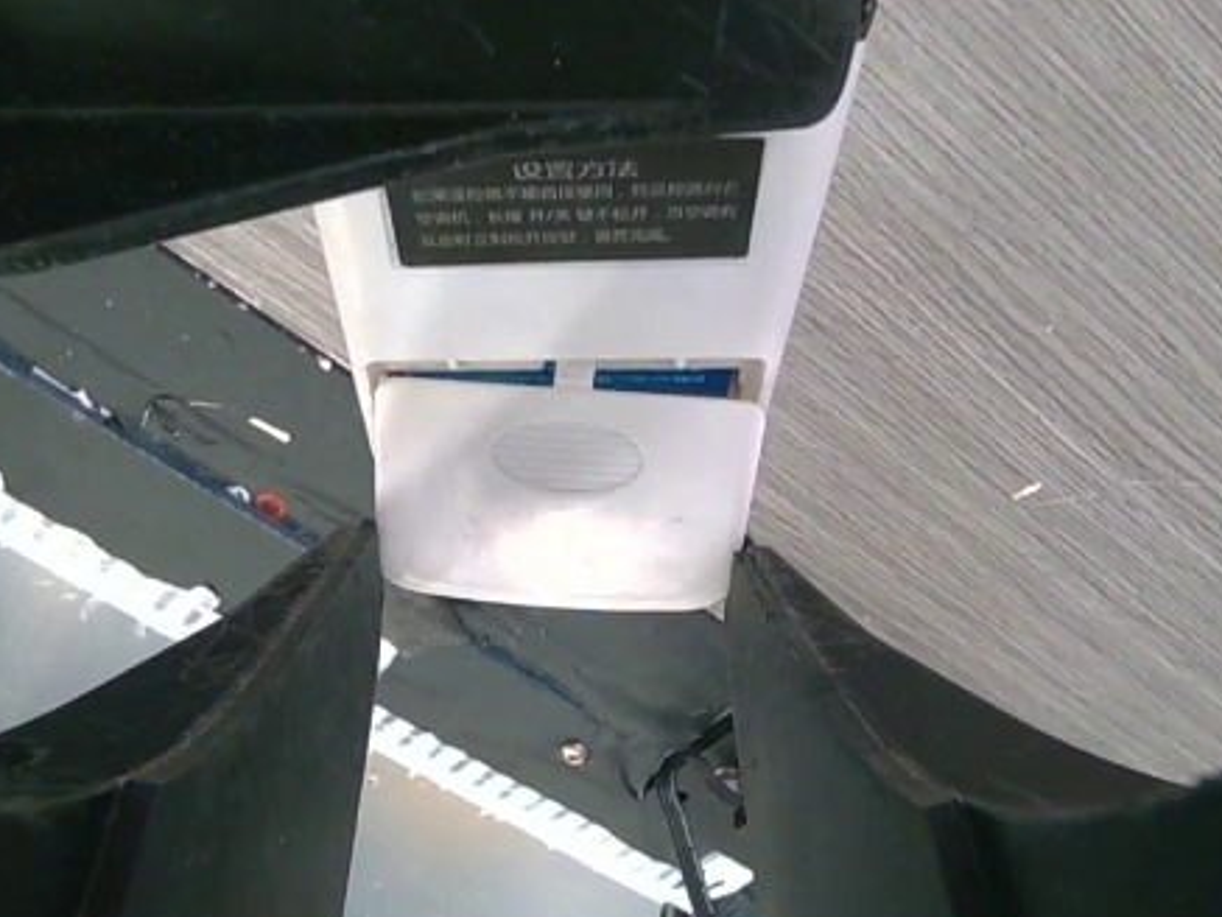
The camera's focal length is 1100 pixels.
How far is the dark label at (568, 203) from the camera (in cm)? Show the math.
Physical size ≈ 3.7 cm
Edges: (390, 208), (756, 198)
Size in the image = √((756 − 390)² + (208 − 198)²) = 366 px
Depth = focal length × physical size ÷ size in the image = 1100 × 3.7 ÷ 366 = 11.1 cm
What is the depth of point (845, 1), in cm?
8.3
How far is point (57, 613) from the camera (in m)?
0.362
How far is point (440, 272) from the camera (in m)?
0.116
